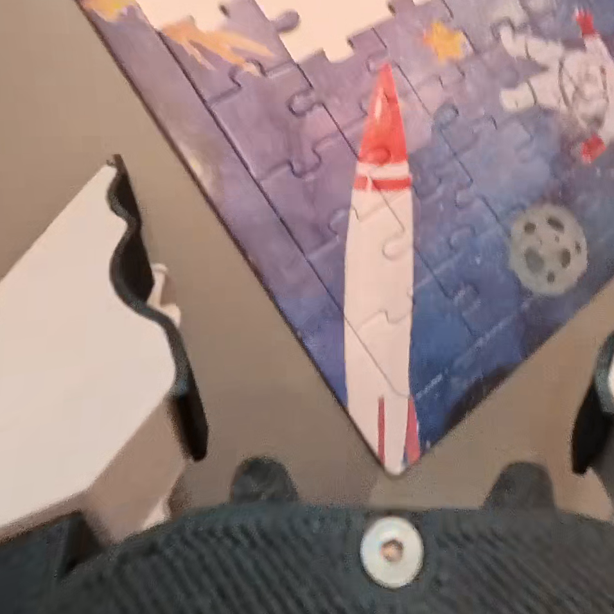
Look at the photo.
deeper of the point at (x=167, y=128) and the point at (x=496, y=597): the point at (x=167, y=128)
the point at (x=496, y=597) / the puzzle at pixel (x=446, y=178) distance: 0.137 meters
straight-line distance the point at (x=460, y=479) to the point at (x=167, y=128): 0.138 meters
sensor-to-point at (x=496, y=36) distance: 0.168 meters
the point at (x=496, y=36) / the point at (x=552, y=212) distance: 0.069 meters
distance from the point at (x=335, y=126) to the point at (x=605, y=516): 0.157 meters
